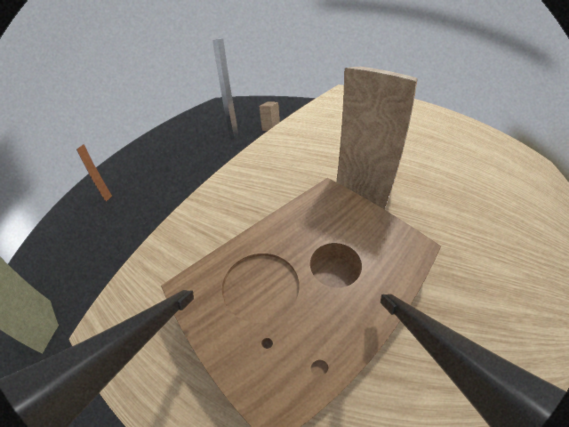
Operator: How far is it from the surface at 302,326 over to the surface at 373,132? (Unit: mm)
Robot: around 171 mm
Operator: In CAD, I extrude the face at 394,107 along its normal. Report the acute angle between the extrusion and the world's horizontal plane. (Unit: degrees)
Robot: around 0 degrees
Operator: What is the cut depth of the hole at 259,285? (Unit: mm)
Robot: around 3 mm
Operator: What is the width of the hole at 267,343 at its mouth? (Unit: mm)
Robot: around 7 mm
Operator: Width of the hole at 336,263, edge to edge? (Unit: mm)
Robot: around 37 mm
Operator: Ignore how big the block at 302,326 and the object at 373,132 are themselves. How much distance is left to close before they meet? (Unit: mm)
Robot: around 22 mm
